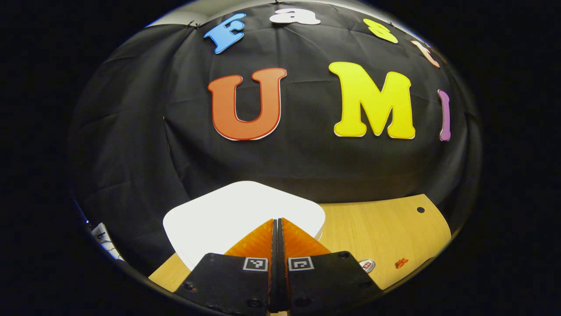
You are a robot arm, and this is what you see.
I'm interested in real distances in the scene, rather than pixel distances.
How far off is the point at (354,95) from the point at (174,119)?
27.1 in

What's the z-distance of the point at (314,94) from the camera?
15.0 in

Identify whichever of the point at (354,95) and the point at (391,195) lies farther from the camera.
the point at (391,195)

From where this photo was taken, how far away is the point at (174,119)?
17.6 in

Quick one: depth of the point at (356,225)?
16.0 in

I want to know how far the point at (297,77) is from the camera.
14.7 in

